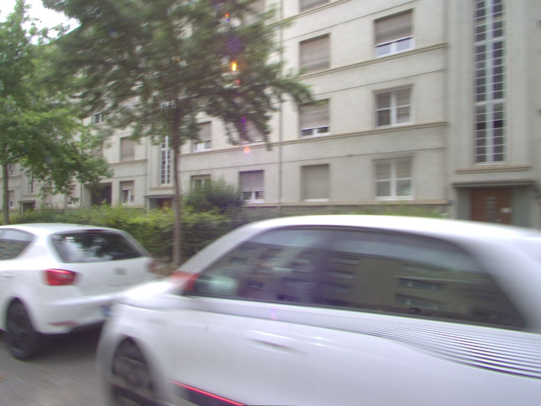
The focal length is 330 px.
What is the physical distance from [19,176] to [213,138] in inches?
932

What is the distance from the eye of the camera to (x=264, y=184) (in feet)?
57.6

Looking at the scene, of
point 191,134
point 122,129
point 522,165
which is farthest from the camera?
point 522,165

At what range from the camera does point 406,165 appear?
14.2 m

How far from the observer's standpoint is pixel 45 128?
43.6 ft

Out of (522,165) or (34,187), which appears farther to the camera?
(34,187)

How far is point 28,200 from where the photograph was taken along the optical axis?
29.3 metres

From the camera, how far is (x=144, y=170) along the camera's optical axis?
72.3ft

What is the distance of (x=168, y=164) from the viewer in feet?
71.0

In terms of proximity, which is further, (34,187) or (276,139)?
(34,187)

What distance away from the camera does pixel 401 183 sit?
1429cm

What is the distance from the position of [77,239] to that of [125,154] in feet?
70.0

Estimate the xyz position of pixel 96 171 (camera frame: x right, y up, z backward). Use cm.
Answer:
(-874, 154, -1631)

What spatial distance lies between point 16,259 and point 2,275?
0.21 meters

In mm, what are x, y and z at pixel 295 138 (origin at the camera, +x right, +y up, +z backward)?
(1223, 3075, -16600)

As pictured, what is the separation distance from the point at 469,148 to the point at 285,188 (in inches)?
313

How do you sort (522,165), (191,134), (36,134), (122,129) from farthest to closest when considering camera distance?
(36,134), (522,165), (191,134), (122,129)

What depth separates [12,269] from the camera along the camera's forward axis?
368cm

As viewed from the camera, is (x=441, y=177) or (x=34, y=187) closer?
(x=441, y=177)

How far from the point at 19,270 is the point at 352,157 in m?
13.5

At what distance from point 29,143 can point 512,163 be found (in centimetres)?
1878

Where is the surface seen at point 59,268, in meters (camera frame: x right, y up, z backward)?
(-2.29, -0.68, -3.49)

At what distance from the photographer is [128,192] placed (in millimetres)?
23649
